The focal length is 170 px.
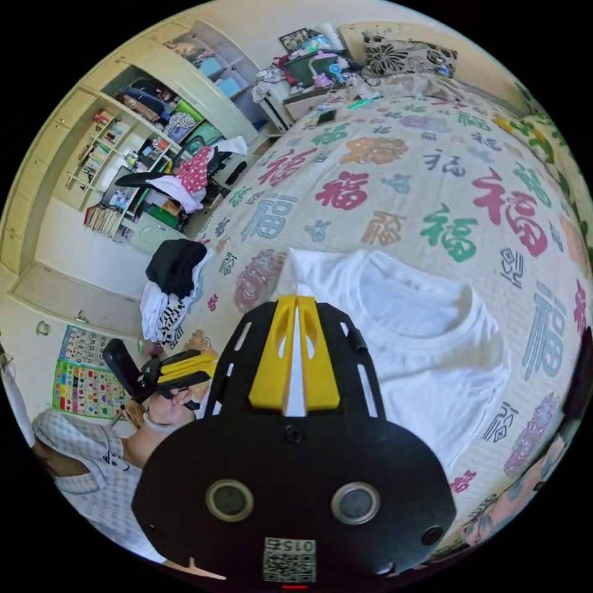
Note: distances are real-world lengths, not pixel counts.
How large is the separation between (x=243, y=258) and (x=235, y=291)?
0.092 m

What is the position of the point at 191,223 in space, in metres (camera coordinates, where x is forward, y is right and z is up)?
(1.964, -1.446, 1.056)

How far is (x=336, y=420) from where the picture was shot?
4.8cm

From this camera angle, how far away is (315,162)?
433 millimetres

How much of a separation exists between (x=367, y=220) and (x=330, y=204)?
104 mm

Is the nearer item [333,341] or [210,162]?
[333,341]

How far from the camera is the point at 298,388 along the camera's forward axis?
0.904 feet

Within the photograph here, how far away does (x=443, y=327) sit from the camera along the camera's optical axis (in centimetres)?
19.6

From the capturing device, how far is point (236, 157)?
5.571ft

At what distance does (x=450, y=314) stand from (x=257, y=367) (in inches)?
10.59

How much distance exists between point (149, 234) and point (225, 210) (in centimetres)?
174.4

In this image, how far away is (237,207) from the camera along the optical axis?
56.0cm

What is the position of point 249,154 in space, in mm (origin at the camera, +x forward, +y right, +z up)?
(1672, -608, 1843)

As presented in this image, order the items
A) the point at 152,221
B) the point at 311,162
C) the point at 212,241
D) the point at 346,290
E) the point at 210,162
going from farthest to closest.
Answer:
1. the point at 152,221
2. the point at 210,162
3. the point at 212,241
4. the point at 311,162
5. the point at 346,290

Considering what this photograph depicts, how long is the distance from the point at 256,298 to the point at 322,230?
0.675 ft

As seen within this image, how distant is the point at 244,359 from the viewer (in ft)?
0.242

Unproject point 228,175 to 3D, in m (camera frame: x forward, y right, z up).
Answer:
(1.778, -0.889, 1.610)

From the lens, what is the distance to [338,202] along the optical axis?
0.349m

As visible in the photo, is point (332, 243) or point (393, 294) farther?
point (332, 243)

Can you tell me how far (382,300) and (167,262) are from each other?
600 mm

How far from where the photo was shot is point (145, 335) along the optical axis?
45.4 cm

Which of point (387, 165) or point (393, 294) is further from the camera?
point (387, 165)

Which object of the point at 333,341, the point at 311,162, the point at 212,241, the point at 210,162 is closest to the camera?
the point at 333,341
